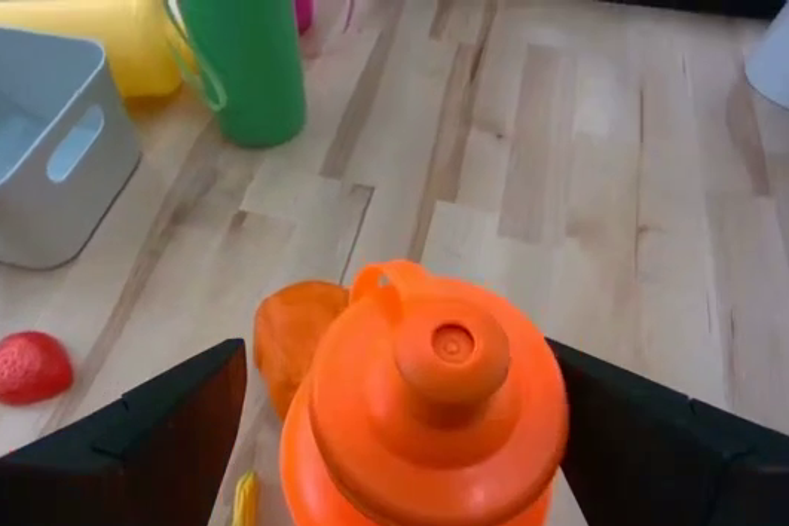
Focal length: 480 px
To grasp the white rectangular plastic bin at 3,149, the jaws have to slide left.
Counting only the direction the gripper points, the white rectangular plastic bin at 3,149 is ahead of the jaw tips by 11.1 inches.
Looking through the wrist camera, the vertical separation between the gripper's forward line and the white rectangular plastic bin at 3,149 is 0.7 inches up.
